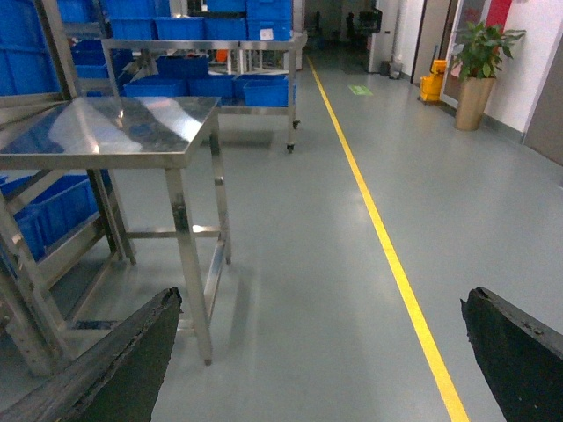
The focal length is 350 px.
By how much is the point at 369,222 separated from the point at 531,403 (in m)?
2.004

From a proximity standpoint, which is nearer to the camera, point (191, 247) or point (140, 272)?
point (191, 247)

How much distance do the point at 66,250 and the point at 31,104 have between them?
533 millimetres

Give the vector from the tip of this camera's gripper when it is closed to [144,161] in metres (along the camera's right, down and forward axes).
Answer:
(-0.338, -0.156, 0.711)

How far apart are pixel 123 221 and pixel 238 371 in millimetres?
845

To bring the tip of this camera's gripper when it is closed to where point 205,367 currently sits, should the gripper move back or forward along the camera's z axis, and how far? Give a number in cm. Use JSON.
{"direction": "forward", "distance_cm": 109.6}

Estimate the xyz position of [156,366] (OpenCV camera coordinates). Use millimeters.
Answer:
(-32, 36, 86)

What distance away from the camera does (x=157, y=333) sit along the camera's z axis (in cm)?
8.5

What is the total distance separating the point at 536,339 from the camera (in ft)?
0.255

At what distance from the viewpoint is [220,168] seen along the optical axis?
55.75 inches

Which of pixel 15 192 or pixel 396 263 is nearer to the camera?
pixel 15 192

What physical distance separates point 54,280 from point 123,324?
1475 millimetres

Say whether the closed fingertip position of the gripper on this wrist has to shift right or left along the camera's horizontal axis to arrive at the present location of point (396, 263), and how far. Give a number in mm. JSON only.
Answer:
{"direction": "right", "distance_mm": 515}

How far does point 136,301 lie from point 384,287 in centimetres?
106.2

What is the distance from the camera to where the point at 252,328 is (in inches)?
53.07

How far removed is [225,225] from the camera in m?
1.594

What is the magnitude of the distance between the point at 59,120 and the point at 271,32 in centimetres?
212.3

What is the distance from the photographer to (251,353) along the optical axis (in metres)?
1.246

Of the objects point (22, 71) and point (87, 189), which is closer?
point (22, 71)

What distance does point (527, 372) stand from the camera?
0.078m

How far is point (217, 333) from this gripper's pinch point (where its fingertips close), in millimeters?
1318

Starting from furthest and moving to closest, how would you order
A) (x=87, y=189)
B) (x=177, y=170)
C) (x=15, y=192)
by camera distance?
1. (x=87, y=189)
2. (x=15, y=192)
3. (x=177, y=170)

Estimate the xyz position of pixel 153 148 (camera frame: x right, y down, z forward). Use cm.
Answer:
(-32.0, -16.9, 84.1)

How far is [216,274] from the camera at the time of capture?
1.357 meters

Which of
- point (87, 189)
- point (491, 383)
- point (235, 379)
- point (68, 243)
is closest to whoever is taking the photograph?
point (491, 383)

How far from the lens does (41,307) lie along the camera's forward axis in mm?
1061

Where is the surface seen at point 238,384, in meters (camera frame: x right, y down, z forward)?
(-0.158, 0.537, 1.142)
